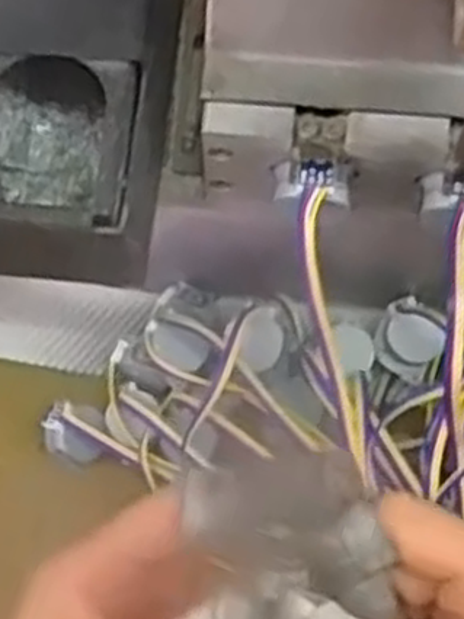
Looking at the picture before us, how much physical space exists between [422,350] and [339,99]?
0.526 ft

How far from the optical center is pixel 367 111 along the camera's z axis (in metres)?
0.301

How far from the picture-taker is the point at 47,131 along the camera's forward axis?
35.6cm

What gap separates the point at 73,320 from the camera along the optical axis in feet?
1.499

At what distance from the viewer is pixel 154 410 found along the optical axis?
17.17 inches

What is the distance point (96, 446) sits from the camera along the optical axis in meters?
0.431

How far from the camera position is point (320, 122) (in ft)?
0.992

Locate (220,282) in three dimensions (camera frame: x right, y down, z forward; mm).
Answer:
(-5, -12, 451)

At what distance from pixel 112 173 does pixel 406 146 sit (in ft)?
0.279

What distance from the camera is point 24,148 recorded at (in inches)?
13.63

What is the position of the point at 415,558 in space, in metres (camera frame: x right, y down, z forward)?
(0.046, 0.062, 0.261)

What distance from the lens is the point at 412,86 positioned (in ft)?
0.989

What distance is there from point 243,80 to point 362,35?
0.037 metres

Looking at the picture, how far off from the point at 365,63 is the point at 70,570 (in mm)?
167

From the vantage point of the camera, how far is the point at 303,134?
0.303m

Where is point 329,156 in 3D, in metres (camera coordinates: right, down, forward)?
(0.028, -0.045, 0.305)
